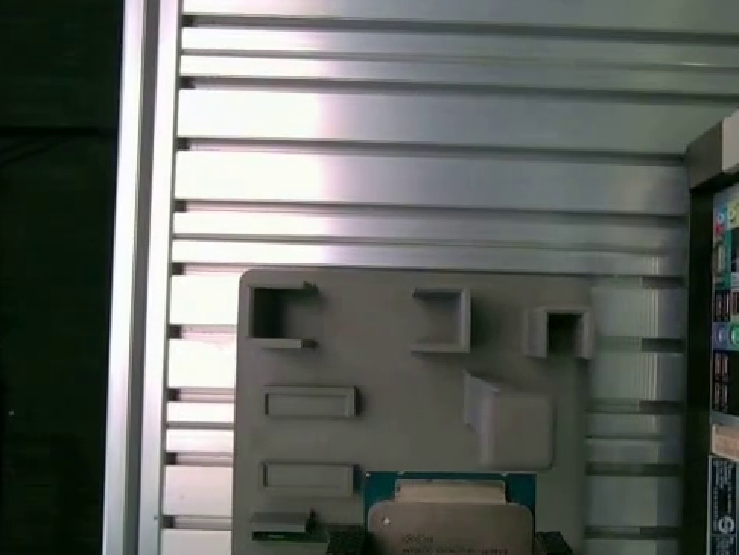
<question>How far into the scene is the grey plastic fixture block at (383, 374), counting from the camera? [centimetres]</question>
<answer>about 37.1cm</answer>
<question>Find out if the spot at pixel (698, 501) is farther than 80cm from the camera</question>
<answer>no</answer>
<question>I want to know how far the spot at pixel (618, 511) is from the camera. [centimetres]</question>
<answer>about 36.1cm</answer>
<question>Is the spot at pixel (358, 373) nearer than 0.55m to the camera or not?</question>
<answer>yes</answer>
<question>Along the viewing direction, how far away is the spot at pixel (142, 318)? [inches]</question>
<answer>about 15.5in</answer>
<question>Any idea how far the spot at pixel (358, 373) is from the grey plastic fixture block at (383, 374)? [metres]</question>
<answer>about 0.016m</answer>
